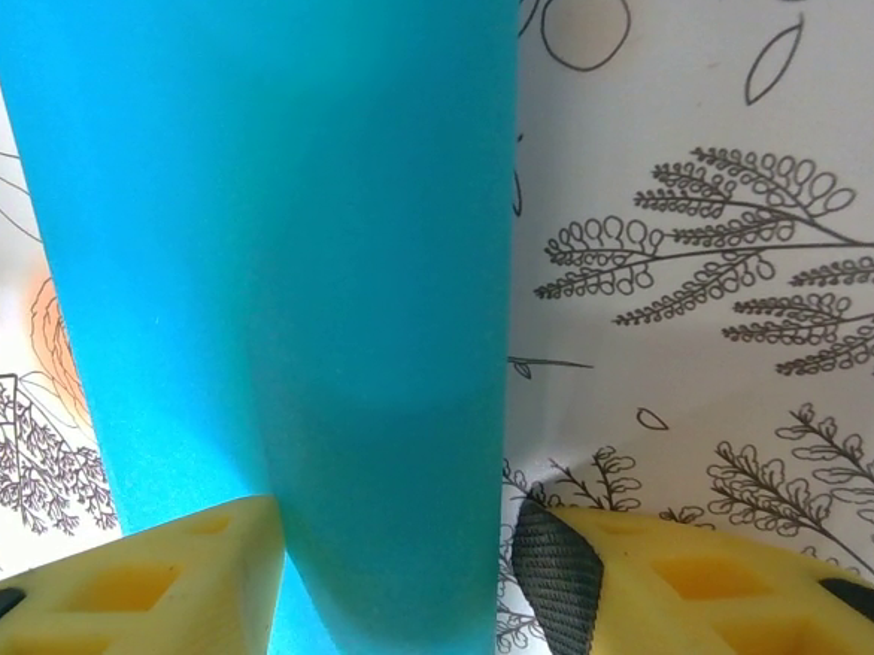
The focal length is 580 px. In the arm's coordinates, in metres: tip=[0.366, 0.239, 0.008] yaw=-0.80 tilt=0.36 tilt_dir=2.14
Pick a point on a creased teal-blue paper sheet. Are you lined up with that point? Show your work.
Creased teal-blue paper sheet: pixel (263, 129)
Spot straight below the gripper: (418, 518)
Gap right in the picture ≈ -0.018 m
Gap up in the picture ≈ 0.061 m
Picture right, in the arm's axes = (cos(yaw), sin(yaw)) = (cos(-0.80), sin(-0.80)) = (0.697, -0.717)
Picture up, in the arm's axes = (-sin(yaw), cos(yaw)) = (0.717, 0.697)
Move = gap right * picture right + gap up * picture up = -0.018 * (0.697, -0.717) + 0.061 * (0.717, 0.697) = (0.031, 0.055) m
Target = tip + move = (0.366, 0.239) + (0.031, 0.055) = (0.397, 0.294) m
Distance to move = sqrt(0.031^2 + 0.055^2) = 0.063 m
Lined up (within 0.02 m)? 0.063 >= 0.02, so no
